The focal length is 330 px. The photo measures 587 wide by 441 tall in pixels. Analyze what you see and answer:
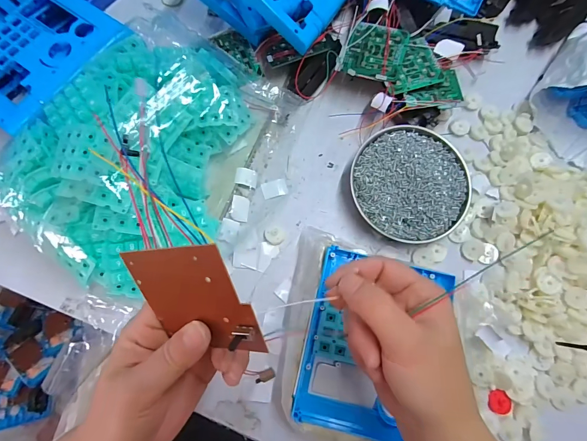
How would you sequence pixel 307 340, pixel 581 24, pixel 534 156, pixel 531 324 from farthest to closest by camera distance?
pixel 581 24 > pixel 534 156 > pixel 531 324 > pixel 307 340

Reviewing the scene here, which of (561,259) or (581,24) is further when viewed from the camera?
(581,24)

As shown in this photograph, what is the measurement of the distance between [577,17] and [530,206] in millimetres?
288

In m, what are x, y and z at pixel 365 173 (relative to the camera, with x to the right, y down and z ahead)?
(0.081, -0.052, 0.371)

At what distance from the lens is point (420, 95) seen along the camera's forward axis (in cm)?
38.9

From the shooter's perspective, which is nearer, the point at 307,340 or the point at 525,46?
the point at 307,340

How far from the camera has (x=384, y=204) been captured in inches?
14.47

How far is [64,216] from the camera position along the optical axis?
29.8 cm

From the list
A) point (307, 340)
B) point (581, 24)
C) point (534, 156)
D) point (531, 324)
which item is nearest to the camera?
point (307, 340)

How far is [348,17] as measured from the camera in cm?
45.0

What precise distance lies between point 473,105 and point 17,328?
1239mm

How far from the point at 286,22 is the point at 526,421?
1.604 feet

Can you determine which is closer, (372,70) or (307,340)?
(307,340)

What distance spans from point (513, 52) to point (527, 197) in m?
0.216

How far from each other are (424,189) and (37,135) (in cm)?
38.8

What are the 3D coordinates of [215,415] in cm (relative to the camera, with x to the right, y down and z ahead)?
(-7.9, 19.6, 32.6)

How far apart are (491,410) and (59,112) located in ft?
1.706

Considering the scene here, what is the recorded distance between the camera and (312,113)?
41.9 centimetres

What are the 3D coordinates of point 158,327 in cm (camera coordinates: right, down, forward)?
(-8.8, 6.9, 21.1)

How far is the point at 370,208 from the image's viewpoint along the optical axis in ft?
1.203

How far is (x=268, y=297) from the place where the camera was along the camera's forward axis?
359 mm

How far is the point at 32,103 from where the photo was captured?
325 mm

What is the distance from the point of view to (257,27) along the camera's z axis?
1.249 feet
